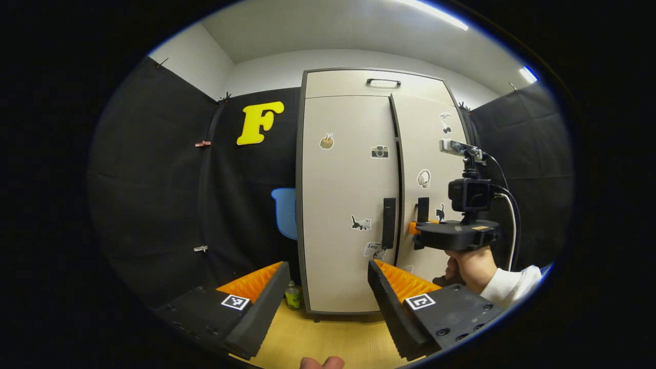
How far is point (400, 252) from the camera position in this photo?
1.277ft

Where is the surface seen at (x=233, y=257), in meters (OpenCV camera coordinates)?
(-0.599, 0.509, 0.831)

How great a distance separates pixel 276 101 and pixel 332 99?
25.61 inches

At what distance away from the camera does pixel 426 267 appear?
14.87 inches

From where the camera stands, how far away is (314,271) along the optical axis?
16.71 inches

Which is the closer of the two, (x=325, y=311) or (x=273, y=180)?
(x=325, y=311)

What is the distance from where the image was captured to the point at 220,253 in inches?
31.77

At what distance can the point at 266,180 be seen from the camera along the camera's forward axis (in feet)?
2.77

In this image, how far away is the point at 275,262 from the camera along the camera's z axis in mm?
838

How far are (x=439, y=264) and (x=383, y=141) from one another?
1.513 feet

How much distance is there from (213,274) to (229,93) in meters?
1.53

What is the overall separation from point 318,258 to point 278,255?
532 millimetres

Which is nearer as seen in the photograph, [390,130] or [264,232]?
[390,130]

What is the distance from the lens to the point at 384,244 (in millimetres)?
368

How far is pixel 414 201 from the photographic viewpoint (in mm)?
391

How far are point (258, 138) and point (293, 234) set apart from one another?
649mm

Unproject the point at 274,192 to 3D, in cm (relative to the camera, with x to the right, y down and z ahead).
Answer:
(-28.0, 3.5, 84.1)

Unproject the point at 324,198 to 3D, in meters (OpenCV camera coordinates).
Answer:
(-0.009, 0.032, 0.422)

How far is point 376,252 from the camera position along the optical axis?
403 mm

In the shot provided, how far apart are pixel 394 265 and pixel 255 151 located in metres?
0.90
